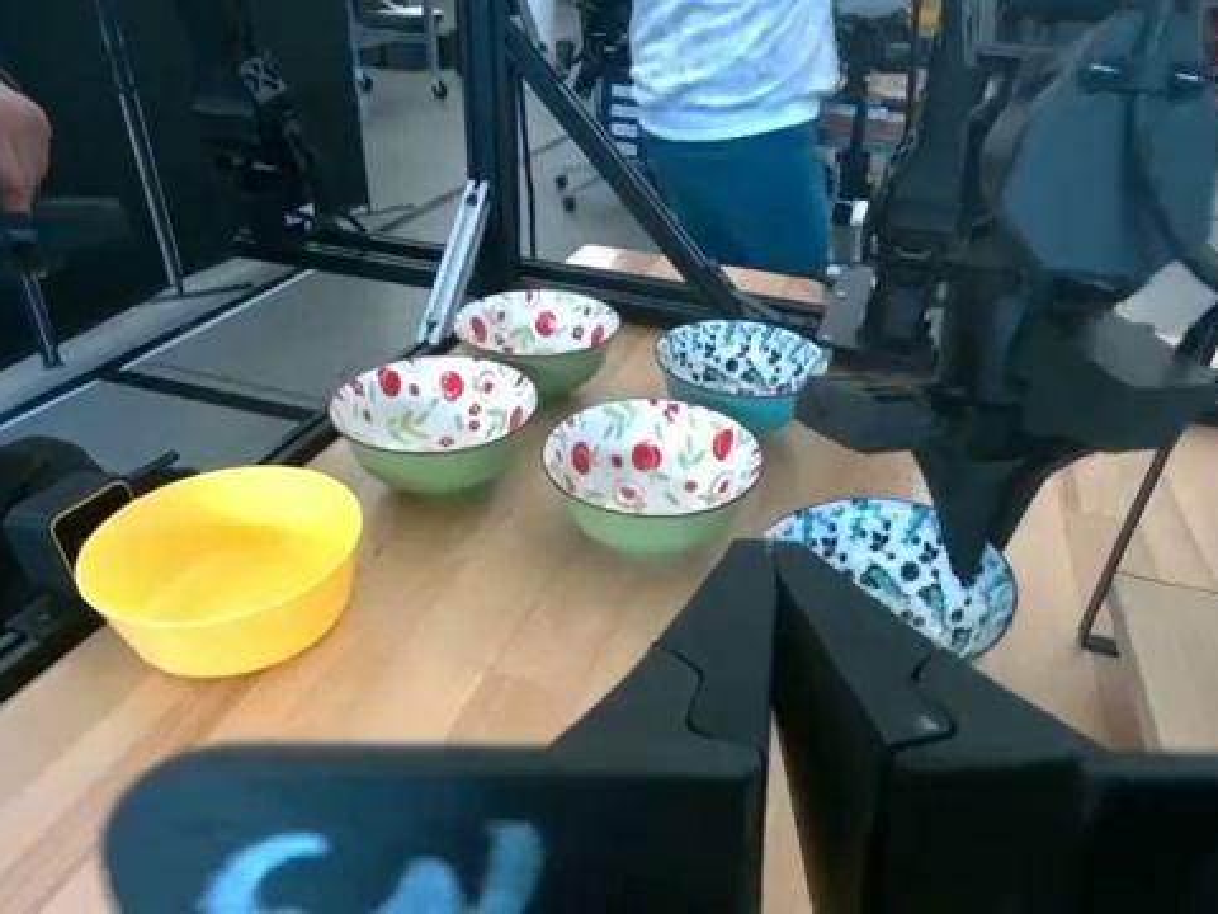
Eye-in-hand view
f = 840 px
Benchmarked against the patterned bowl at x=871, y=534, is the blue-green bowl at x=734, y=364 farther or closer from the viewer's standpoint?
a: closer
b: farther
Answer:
b
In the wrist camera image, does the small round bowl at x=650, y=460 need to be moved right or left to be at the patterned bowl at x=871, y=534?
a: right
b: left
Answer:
a
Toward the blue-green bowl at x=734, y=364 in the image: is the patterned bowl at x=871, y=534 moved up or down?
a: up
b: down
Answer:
a
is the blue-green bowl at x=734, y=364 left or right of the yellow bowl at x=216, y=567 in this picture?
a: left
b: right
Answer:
b
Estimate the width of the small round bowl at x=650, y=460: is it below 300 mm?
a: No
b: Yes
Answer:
b
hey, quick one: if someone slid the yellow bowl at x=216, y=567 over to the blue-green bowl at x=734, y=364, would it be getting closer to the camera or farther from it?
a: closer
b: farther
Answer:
b
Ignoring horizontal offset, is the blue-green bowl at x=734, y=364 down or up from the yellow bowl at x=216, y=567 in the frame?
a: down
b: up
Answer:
b
